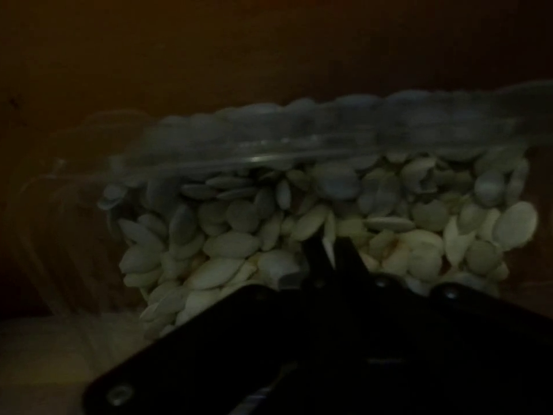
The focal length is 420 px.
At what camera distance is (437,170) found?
16.2 cm

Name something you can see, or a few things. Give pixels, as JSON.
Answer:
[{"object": "clear tub", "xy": [256, 158]}]

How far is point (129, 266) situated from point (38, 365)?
98 mm

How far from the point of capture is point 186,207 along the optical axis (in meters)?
0.172

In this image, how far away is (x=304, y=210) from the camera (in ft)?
0.565

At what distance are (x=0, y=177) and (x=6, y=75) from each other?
0.053 meters

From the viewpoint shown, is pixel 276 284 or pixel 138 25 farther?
pixel 276 284

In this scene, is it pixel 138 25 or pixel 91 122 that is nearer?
pixel 138 25

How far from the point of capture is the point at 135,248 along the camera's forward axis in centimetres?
17.9

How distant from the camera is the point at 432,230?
0.572ft

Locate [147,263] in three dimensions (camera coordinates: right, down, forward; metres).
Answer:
(-0.056, 0.024, 0.179)

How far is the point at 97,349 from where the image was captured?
226mm

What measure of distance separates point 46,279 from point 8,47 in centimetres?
13.2

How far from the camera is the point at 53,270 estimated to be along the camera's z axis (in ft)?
0.748

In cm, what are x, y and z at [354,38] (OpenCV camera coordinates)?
(2.7, -5.9, 15.1)

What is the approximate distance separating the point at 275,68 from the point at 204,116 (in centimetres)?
3.7

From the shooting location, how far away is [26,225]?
209 millimetres
